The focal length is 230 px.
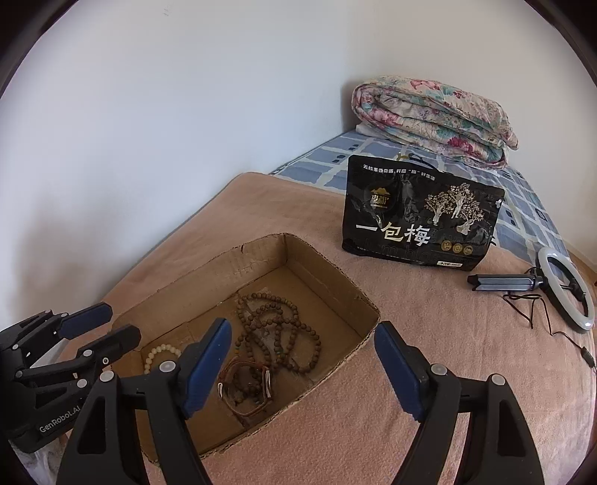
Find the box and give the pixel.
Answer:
(322, 373)

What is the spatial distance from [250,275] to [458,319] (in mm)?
292

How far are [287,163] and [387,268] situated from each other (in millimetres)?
492

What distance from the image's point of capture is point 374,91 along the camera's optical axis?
0.714 metres

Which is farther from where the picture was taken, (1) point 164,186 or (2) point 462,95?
(2) point 462,95

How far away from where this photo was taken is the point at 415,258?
0.317 m

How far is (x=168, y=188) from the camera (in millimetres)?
369

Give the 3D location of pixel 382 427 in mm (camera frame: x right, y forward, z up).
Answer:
(83, 174, -169)

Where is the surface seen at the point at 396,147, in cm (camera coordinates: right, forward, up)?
(38.3, 77.9, 44.5)

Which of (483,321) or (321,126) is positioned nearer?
(483,321)

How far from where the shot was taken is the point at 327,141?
833 mm

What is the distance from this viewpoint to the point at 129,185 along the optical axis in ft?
0.967

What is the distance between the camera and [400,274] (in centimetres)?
31.6

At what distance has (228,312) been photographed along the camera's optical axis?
0.896 ft

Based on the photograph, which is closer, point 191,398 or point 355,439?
point 191,398

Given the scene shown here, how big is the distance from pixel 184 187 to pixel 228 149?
13.8 cm

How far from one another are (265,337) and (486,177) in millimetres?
964

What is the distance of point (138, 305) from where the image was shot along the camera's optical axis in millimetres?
210
